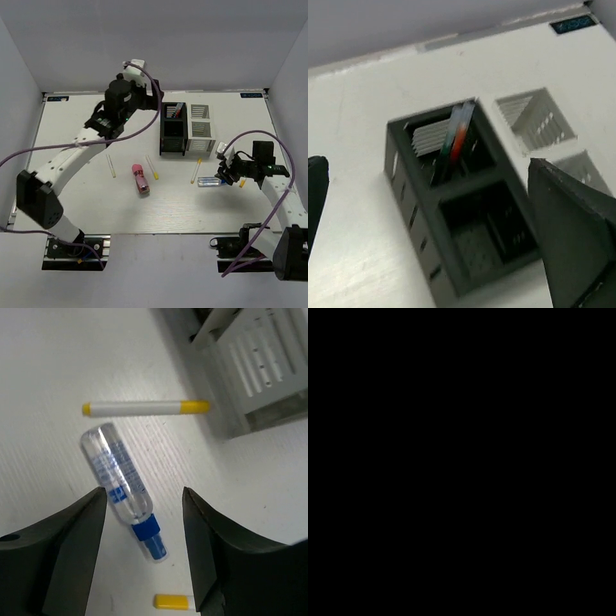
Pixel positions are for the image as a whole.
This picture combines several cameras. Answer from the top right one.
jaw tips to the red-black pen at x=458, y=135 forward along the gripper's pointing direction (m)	0.165
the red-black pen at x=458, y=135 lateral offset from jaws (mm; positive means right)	26
